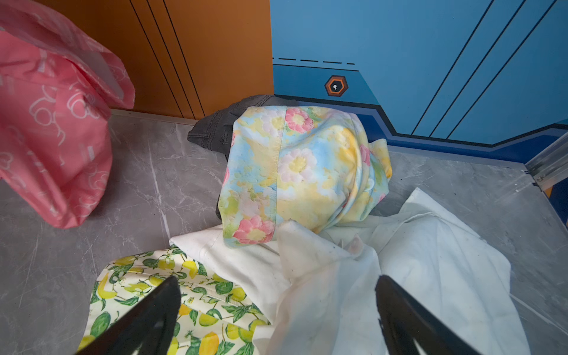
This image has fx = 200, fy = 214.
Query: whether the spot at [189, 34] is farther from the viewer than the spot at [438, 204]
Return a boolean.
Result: True
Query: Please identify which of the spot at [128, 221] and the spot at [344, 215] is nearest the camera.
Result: spot at [344, 215]
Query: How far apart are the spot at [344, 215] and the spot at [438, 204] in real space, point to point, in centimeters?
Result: 21.5
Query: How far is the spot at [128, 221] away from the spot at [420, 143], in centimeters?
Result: 63.5
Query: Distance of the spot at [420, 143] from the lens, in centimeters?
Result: 46.3
